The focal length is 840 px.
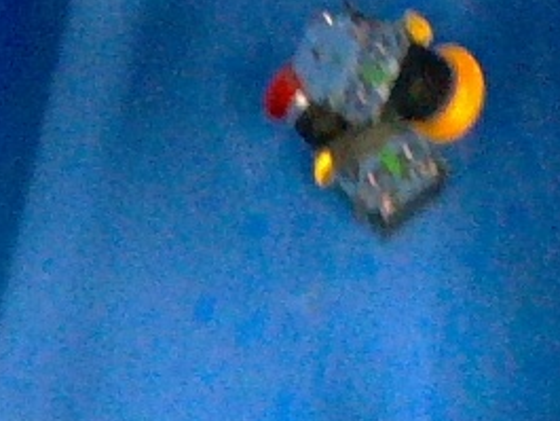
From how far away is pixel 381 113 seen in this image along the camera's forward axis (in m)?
0.34

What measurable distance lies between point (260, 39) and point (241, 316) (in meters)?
0.14

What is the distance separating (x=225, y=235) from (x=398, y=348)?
0.08 m

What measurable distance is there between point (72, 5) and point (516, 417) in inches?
10.91

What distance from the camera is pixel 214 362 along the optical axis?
1.059 ft

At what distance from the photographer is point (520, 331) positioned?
325 millimetres

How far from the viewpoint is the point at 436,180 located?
1.136 ft

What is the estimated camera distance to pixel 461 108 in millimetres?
341

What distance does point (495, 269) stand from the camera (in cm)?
33.7

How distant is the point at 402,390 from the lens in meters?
0.32

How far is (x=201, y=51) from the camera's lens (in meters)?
0.40

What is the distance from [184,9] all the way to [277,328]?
0.17 meters

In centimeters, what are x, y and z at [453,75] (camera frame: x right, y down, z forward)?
(6.7, -5.2, 34.0)

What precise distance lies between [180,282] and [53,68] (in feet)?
0.42

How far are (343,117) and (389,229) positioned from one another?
0.158 ft

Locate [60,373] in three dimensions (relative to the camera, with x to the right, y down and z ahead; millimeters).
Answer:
(-86, 64, 322)

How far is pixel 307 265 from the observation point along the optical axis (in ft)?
1.12

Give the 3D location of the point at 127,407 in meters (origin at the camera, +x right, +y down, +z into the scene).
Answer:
(-0.058, 0.075, 0.315)
